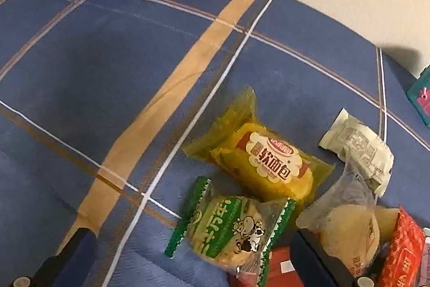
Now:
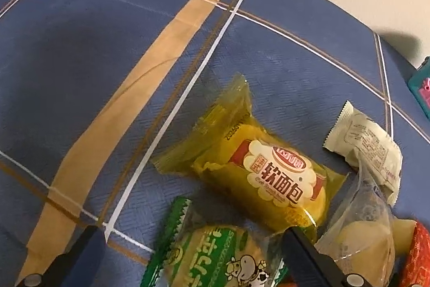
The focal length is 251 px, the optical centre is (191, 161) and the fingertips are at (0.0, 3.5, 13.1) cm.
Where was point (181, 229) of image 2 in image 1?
[202, 200]
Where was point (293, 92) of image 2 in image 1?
[294, 101]
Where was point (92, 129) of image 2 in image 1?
[135, 125]
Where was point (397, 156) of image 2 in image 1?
[386, 155]
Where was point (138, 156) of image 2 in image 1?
[171, 146]
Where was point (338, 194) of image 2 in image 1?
[326, 180]
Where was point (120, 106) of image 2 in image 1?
[156, 109]
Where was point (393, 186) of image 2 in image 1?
[381, 179]
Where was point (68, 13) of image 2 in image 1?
[109, 31]
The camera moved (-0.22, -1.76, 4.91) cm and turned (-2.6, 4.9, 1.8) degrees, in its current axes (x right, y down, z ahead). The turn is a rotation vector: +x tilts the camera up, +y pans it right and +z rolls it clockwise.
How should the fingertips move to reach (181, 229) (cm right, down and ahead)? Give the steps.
Match in image 1: (202, 200)
Lens distortion: small
With the camera's turn undone = (202, 200) rotated by (2.6, -4.9, -1.8) degrees = (182, 188)
Disparity in y = 188 - 229 = -41 px
Pixels from centre = 188 - 161 = 27 px
Depth = (focal length × move down - pixels from centre × move ahead) / disparity = (251 × (-1.76) - 27 × 4.91) / (-41) = (-441.76 - 132.57) / (-41) = -574.33 / (-41) = 14.0 cm
Right of the camera = (x - centre x) × depth / focal length = (181 - 191) × 14.0 / 251 = -0.6 cm
Down from the camera = (y - centre y) × depth / focal length = (229 - 161) × 14.0 / 251 = 3.8 cm
From the fingertips = (right, down, depth) - fingertips = (-0.6, 3.8, 14.0) - (0.0, 3.5, 13.1) = (-0.6, 0.3, 0.9) cm
Would closing now pinch that exact spot? maybe
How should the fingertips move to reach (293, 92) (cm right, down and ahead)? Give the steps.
Match in image 1: (294, 101)
Lens distortion: noticeable, but triangulation still works here
With the camera's turn undone = (294, 101) rotated by (2.6, -4.9, -1.8) degrees = (269, 88)
Disparity in x = 269 - 293 = -24 px
Pixels from centre = 269 - 191 = 78 px
Depth = (focal length × move right - pixels from centre × move ahead) / disparity = (251 × (-0.22) - 78 × 4.91) / (-24) = (-55.22 - 382.98) / (-24) = -438.2 / (-24) = 18.3 cm
Right of the camera ≈ 8.1 cm
Down from the camera ≈ -5.4 cm
From the fingertips = (right, down, depth) - fingertips = (8.1, -5.4, 18.3) - (0.0, 3.5, 13.1) = (8.1, -8.9, 5.2) cm
Would closing now pinch that exact spot? no
